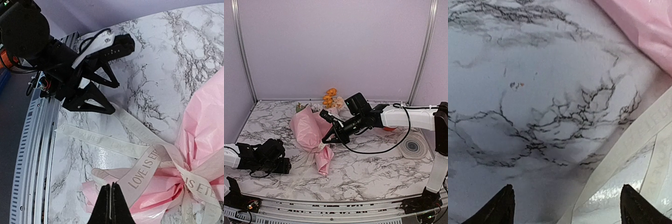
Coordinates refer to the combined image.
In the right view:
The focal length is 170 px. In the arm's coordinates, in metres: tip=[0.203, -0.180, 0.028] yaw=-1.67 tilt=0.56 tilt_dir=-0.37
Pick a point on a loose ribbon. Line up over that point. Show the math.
Loose ribbon: at (663, 113)
Spot straight below the gripper: (560, 180)
Offset right in the picture ≈ 0.087 m
Offset up in the picture ≈ 0.049 m
Picture right, in the arm's axes = (cos(yaw), sin(yaw)) = (cos(-1.67), sin(-1.67)) = (-0.099, -0.995)
Picture up, in the arm's axes = (-sin(yaw), cos(yaw)) = (0.995, -0.099)
Move = offset right * picture right + offset up * picture up = 0.087 * (-0.099, -0.995) + 0.049 * (0.995, -0.099) = (0.040, -0.091) m
Goal = tip + move = (0.203, -0.180) + (0.040, -0.091) = (0.243, -0.271) m
Length of the move = sqrt(0.040^2 + (-0.091)^2) = 0.099 m
Lined up to begin with (within 0.02 m)? 0.099 >= 0.02, so no
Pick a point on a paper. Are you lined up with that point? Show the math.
Paper: at (663, 18)
Spot straight below the gripper: (560, 180)
Offset right in the picture ≈ 0.089 m
Offset up in the picture ≈ 0.130 m
Picture right, in the arm's axes = (cos(yaw), sin(yaw)) = (cos(-1.67), sin(-1.67)) = (-0.099, -0.995)
Picture up, in the arm's axes = (-sin(yaw), cos(yaw)) = (0.995, -0.099)
Move = offset right * picture right + offset up * picture up = 0.089 * (-0.099, -0.995) + 0.130 * (0.995, -0.099) = (0.121, -0.101) m
Goal = tip + move = (0.203, -0.180) + (0.121, -0.101) = (0.324, -0.281) m
Length of the move = sqrt(0.121^2 + (-0.101)^2) = 0.158 m
Lined up (within 0.02 m)? 0.158 >= 0.02, so no
